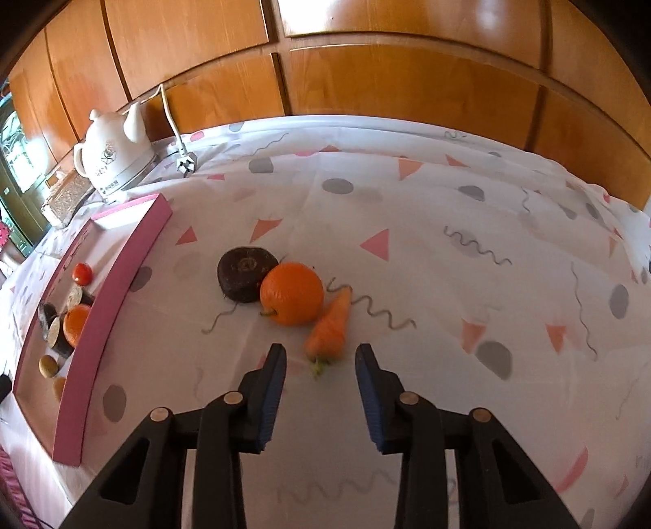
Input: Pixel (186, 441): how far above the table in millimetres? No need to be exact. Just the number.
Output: 66
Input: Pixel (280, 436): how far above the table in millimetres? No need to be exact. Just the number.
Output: 0
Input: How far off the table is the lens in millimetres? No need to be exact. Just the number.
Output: 142
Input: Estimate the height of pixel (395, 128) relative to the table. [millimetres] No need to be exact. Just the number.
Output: 18
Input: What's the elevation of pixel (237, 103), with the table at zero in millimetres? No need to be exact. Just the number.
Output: 61
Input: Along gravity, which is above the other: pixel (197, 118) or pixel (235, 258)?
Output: pixel (197, 118)
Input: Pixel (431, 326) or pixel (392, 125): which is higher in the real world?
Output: pixel (392, 125)
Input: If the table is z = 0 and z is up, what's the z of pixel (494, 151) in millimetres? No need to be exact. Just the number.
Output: 17
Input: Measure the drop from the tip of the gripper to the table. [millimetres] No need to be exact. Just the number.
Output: 15
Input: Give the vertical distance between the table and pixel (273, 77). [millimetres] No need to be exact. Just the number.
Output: 95
